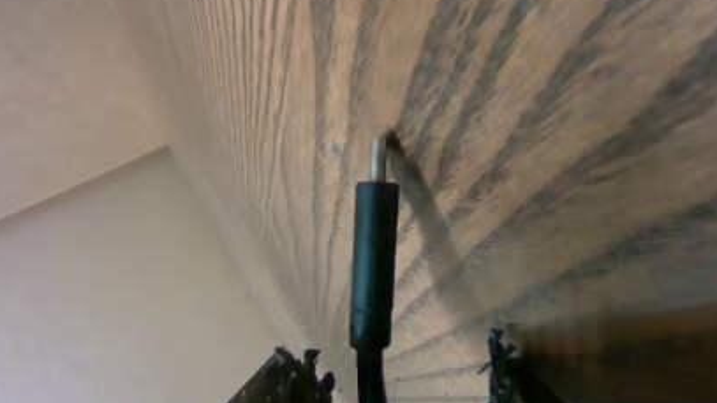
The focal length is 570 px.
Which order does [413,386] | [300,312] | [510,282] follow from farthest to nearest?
[300,312]
[413,386]
[510,282]

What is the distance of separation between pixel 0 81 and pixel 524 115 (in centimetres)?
57.0

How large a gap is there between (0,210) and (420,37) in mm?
813

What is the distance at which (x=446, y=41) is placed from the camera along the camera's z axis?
68 mm

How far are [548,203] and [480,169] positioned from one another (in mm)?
13

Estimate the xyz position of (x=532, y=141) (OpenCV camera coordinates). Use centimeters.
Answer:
(2.0, -0.7, 6.3)

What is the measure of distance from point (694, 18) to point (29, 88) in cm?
60.9

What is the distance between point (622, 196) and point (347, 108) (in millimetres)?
65

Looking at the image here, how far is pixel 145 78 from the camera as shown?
0.599 metres

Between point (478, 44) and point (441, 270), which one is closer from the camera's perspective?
point (478, 44)

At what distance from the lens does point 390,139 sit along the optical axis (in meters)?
0.100

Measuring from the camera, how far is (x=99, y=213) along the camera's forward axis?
89.6 cm

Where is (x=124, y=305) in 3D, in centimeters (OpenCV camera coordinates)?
(-33.7, 14.9, 86.8)

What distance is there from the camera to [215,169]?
412 millimetres

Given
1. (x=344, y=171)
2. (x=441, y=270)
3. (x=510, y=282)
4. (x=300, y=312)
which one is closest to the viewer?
(x=510, y=282)

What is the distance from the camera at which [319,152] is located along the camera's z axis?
144 mm

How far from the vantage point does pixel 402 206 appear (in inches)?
4.43

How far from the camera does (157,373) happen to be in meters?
0.852

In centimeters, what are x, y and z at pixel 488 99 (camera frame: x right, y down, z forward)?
(1.6, -1.2, 6.6)

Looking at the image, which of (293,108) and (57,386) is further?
(57,386)

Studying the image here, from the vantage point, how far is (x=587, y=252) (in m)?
0.064

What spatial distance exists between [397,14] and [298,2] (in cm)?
3.6

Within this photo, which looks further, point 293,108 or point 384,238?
point 293,108
